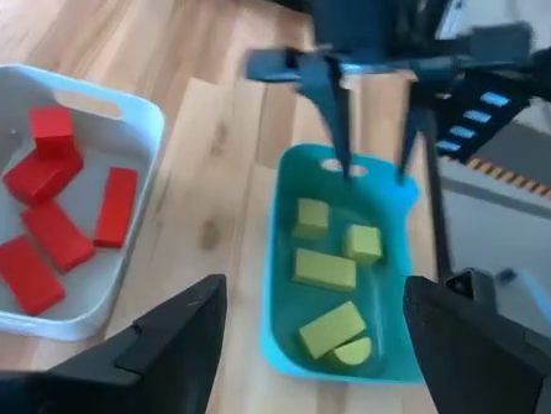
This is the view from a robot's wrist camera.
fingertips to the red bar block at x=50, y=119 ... 30.8cm
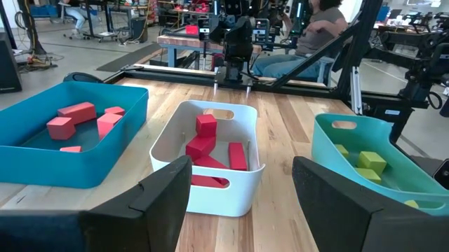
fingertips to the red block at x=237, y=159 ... 26.6cm
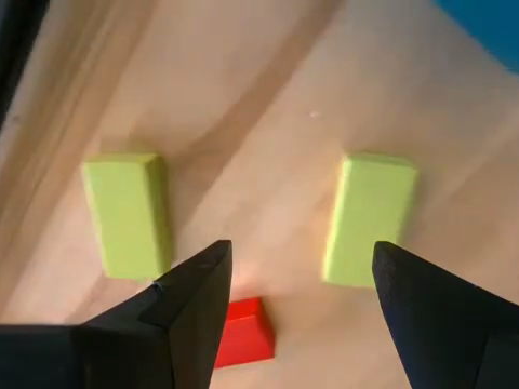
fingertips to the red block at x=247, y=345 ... 9.5cm
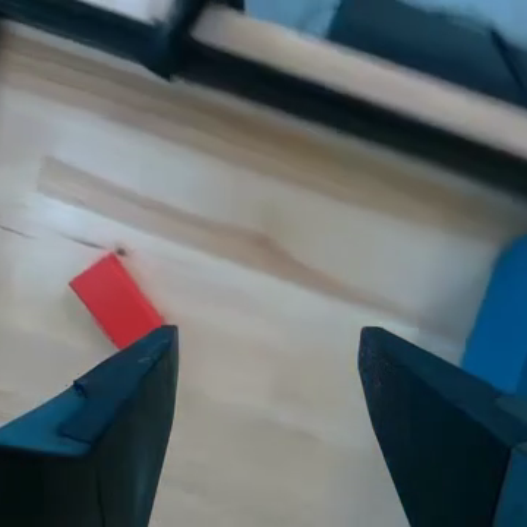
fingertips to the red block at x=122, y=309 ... 19.6cm
